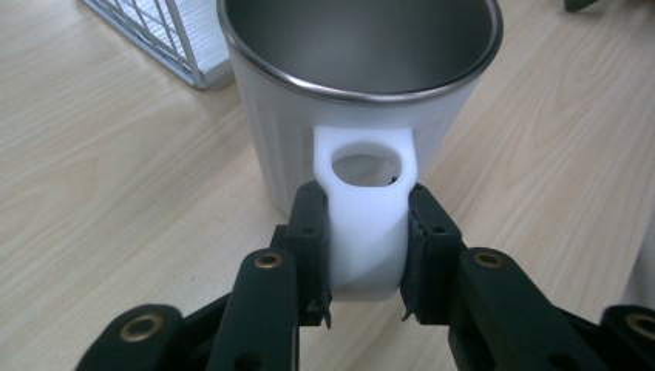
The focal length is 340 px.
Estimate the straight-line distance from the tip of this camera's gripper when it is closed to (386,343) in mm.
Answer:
74

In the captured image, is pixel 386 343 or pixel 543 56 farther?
pixel 543 56

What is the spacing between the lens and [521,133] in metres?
0.214

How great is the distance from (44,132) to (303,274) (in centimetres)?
20.1

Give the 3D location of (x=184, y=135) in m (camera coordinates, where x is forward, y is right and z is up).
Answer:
(0.197, -0.084, 0.030)

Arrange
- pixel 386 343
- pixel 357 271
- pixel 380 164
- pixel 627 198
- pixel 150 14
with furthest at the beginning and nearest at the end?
pixel 150 14, pixel 627 198, pixel 386 343, pixel 380 164, pixel 357 271

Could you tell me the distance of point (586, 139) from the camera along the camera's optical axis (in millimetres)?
215

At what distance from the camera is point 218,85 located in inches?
8.55

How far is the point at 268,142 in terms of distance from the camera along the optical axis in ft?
0.372

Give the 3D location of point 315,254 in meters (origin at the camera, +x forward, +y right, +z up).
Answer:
(0.075, -0.003, -0.015)

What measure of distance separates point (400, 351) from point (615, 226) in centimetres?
14.2

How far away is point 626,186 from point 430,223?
196 millimetres

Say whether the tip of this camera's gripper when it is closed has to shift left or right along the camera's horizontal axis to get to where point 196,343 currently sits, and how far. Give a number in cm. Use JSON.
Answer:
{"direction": "left", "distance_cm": 3.5}

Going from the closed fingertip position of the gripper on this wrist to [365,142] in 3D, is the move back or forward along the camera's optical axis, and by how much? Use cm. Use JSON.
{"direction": "back", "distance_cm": 2.1}

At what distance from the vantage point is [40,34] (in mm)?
230

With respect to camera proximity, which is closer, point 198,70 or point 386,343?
point 386,343

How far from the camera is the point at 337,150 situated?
3.65 inches

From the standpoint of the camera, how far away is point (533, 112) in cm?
22.4

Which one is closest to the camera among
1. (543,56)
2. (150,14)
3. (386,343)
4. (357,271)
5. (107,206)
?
(357,271)

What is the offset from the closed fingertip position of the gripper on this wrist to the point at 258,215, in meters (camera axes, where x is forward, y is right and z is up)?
(0.061, -0.045, -0.008)

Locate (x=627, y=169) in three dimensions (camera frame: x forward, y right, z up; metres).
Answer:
(0.205, 0.185, 0.010)

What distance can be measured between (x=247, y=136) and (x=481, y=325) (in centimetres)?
16.7

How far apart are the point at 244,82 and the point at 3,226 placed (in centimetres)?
16.0

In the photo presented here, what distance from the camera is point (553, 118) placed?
8.74 inches

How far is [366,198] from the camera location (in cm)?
8.6

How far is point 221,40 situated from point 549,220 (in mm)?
226
